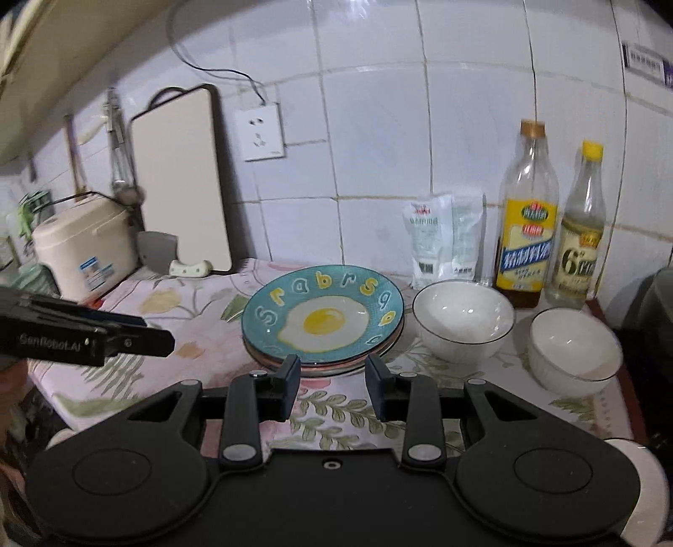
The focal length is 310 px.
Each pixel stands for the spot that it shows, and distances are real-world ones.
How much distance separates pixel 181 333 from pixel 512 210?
50.3cm

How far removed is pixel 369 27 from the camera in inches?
12.35

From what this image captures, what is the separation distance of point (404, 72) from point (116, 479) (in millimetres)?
468

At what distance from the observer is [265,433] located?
0.946ft

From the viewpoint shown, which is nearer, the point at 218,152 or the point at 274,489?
the point at 274,489

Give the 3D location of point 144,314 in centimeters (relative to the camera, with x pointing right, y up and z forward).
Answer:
(-34.7, -4.1, 50.4)

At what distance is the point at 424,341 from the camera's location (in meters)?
0.33

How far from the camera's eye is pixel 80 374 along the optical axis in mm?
379

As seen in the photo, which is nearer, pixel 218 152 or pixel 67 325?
pixel 67 325

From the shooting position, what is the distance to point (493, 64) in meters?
0.29

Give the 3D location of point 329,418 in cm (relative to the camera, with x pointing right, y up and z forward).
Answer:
(-0.3, -12.7, 29.8)

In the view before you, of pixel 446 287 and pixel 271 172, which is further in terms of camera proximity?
pixel 271 172

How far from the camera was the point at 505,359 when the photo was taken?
32.8 centimetres

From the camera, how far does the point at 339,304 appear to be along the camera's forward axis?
424 millimetres

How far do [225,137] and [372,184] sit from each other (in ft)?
0.91

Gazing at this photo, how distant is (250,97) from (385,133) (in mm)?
232

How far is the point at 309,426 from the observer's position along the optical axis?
0.959 feet

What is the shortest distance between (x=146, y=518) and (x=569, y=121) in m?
0.50

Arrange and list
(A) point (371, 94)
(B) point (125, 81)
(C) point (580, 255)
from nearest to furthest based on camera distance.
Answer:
(C) point (580, 255) < (A) point (371, 94) < (B) point (125, 81)

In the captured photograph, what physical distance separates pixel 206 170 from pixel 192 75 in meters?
0.19

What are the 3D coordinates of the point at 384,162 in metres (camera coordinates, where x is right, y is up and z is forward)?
(0.076, 0.190, 0.427)

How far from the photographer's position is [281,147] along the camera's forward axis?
1.523 ft

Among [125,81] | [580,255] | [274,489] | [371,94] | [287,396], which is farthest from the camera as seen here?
[125,81]
